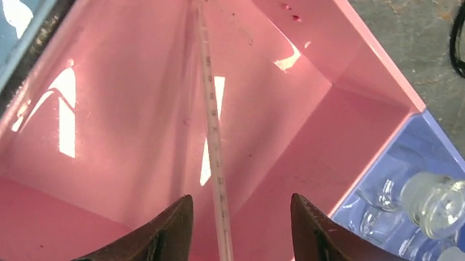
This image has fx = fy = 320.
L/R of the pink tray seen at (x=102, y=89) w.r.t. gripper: Left
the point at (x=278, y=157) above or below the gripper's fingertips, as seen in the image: Above
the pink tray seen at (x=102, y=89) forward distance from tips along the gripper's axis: 0.059 m
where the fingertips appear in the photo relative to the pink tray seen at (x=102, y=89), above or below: Below
